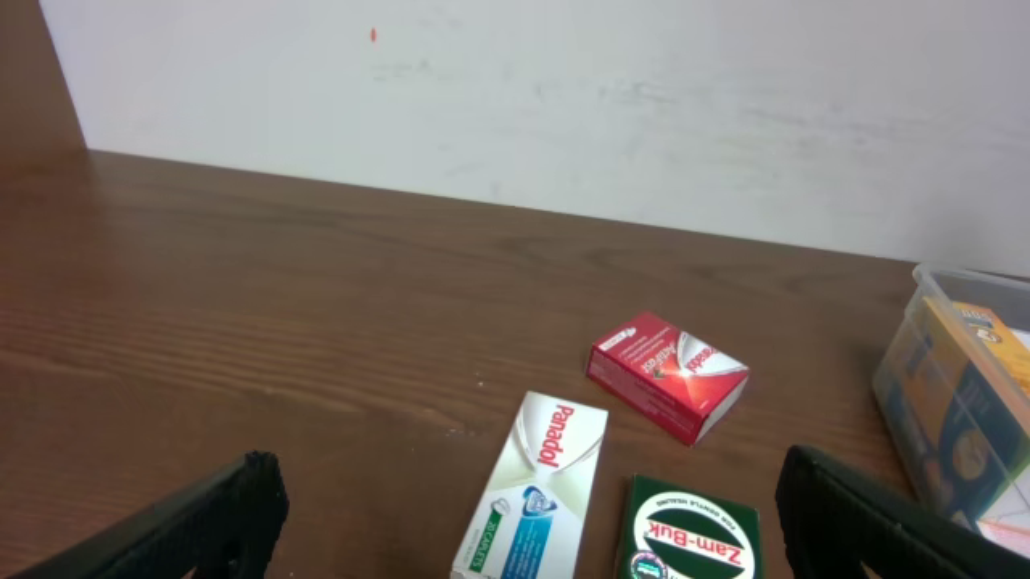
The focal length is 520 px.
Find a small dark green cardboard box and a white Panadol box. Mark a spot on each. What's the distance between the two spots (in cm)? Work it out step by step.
Small dark green cardboard box: at (692, 539), depth ≈ 24.5 cm
White Panadol box: at (520, 546), depth ≈ 23.1 cm
Gap across the image ≈ 8.1 cm
Depth gap = 24.5 - 23.1 = 1.4 cm
Total distance = √(gap across the image² + depth gap²) = √(8.1² + 1.4²) = 8.2 cm
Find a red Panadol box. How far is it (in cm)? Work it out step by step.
Position in the image: (678, 378)
Edges: (610, 333), (724, 411)
Span in the image = √((724 - 610)² + (411 - 333)²) = 138 px
Physical span ≈ 8.9 cm
Depth = focal length × physical span / span in the image = 520 × 8.9 / 138 = 33.5 cm
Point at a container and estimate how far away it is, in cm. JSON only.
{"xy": [953, 375], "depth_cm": 30.4}
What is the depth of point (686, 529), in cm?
24.9
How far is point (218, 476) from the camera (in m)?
0.083
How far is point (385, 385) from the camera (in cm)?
34.6
